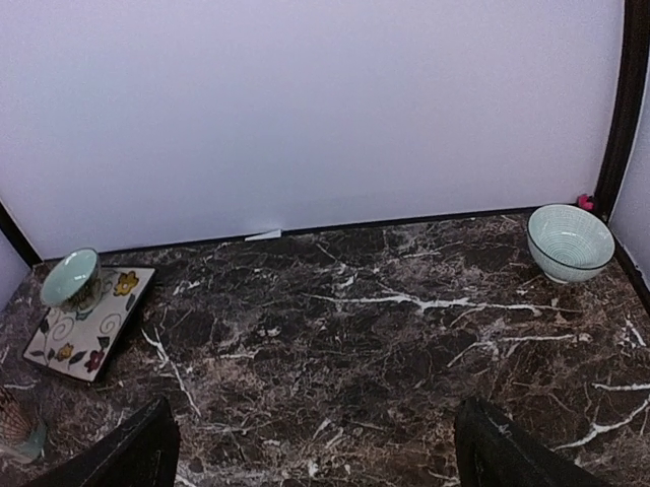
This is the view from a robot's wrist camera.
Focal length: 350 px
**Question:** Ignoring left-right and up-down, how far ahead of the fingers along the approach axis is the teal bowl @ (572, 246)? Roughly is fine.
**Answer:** approx. 25 cm

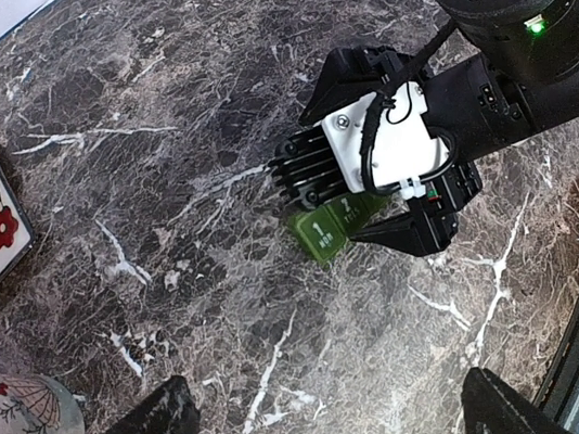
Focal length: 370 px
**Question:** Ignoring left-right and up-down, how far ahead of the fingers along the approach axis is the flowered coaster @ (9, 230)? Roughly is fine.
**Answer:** approx. 14 cm

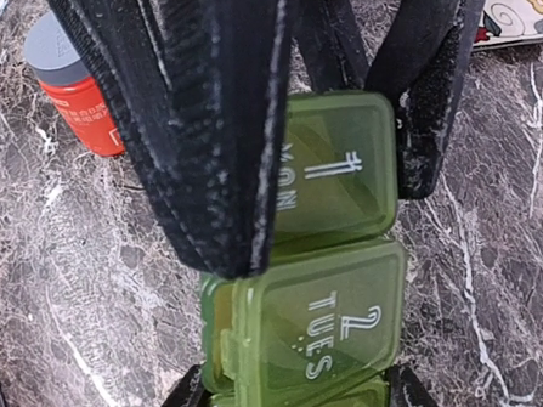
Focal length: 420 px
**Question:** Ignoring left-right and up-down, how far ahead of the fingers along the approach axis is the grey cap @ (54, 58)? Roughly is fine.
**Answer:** approx. 14 cm

